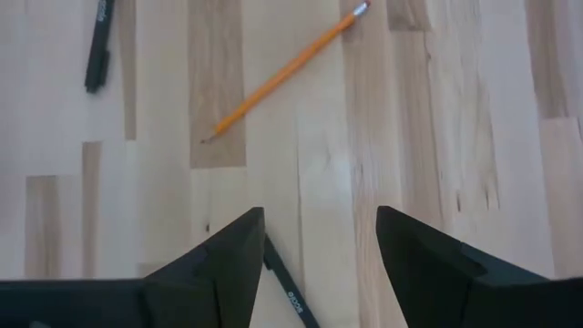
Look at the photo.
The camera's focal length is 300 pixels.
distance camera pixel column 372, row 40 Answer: approximately 26.1cm
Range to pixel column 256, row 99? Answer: approximately 24.9cm
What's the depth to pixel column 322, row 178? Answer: approximately 24.8cm
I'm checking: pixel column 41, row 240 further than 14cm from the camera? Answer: yes
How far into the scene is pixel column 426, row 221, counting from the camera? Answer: approximately 25.0cm
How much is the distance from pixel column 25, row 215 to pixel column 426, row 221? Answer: approximately 32.7cm
